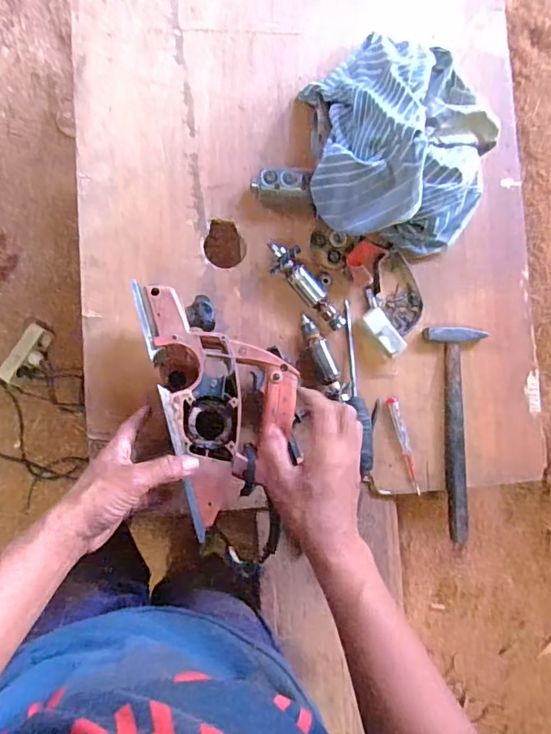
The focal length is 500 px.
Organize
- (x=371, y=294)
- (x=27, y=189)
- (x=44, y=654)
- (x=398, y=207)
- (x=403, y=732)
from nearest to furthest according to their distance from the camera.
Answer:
1. (x=403, y=732)
2. (x=44, y=654)
3. (x=398, y=207)
4. (x=371, y=294)
5. (x=27, y=189)

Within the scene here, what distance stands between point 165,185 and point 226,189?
0.082 m

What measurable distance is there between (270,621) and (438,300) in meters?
0.499

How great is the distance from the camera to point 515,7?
2.909ft

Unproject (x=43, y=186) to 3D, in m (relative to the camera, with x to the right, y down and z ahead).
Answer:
(-0.613, -0.476, 1.330)

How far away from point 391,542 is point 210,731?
0.421m

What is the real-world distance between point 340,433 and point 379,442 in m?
0.210

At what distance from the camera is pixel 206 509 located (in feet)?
1.714

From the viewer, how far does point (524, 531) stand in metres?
0.829

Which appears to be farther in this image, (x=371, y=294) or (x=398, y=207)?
(x=371, y=294)

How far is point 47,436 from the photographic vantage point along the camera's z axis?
1317 millimetres

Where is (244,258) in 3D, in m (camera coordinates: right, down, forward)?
(-0.042, -0.148, 0.685)

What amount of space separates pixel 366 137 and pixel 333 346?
0.869ft

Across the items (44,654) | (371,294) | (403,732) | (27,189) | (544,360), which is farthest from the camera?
(27,189)

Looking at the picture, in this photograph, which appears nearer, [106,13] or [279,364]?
[279,364]

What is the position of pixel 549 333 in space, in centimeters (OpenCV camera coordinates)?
(42.8, -5.2, 78.6)

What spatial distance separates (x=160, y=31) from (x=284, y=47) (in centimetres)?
17.4

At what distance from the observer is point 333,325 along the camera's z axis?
681 millimetres

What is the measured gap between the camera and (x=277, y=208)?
0.675m

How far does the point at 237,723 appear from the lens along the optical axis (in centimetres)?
35.9

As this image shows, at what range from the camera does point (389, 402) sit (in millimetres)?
694

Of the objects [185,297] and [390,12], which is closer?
[185,297]

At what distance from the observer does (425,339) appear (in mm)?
713
